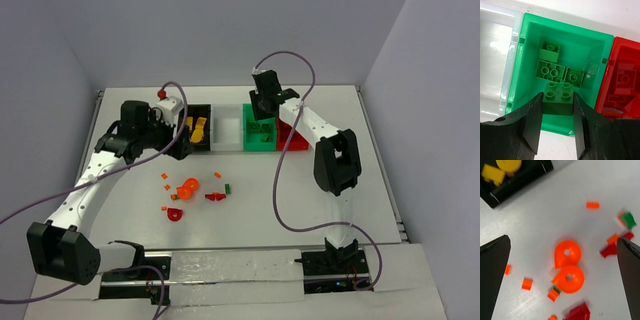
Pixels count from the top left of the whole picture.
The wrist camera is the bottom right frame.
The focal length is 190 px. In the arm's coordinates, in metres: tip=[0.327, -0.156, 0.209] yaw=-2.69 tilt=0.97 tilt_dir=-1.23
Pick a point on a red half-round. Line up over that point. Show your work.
Red half-round: at (578, 318)
Going straight down, the gripper lands at: (550, 236)
Error right in the image ≈ 0.050 m
Error up in the image ≈ -0.142 m
Image right, in the arm's axes = (cos(yaw), sin(yaw)) = (cos(-2.69), sin(-2.69)) = (-0.900, -0.436)
Image up, in the arm's axes = (-sin(yaw), cos(yaw)) = (0.436, -0.900)
Move = error right × image right + error up × image up = 0.050 × (-0.900, -0.436) + (-0.142) × (0.436, -0.900) = (-0.107, 0.106) m
New position = tip + move = (0.327, -0.156) + (-0.107, 0.106) = (0.220, -0.050) m
Length of the move = √((-0.107)² + 0.106²) = 0.151 m
Lined up before moving (within 0.02 m)? 0.151 ≥ 0.02, so no
